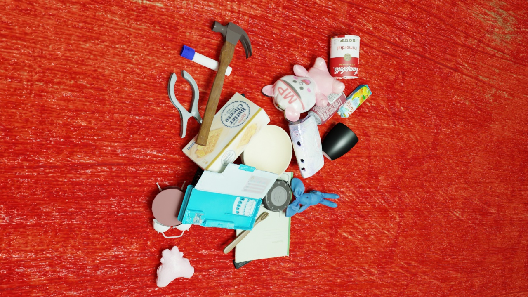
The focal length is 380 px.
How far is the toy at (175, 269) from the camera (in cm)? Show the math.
Edge pixels: (165, 249), (165, 286)
Real span ≈ 9.5 cm
Apparent span = 286 - 249 = 37 px
Distance = focal length * real span / apparent span = 380 * 9.5 / 37 = 97.6 cm
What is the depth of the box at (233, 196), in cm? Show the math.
Edge pixels: (177, 218), (277, 175)
Real span ≈ 27.4 cm
Apparent span = sqrt((277 - 177)^2 + (218 - 175)^2) = 109 px
Distance = focal length * real span / apparent span = 380 * 27.4 / 109 = 95.5 cm
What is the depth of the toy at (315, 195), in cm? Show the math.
Edge pixels: (287, 206), (337, 206)
Real span ≈ 14.8 cm
Apparent span = 337 - 287 = 50 px
Distance = focal length * real span / apparent span = 380 * 14.8 / 50 = 112.5 cm
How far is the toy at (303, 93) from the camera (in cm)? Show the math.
Edge pixels: (275, 106), (327, 68)
Real span ≈ 18.1 cm
Apparent span = sqrt((327 - 275)^2 + (106 - 68)^2) = 64 px
Distance = focal length * real span / apparent span = 380 * 18.1 / 64 = 107.5 cm
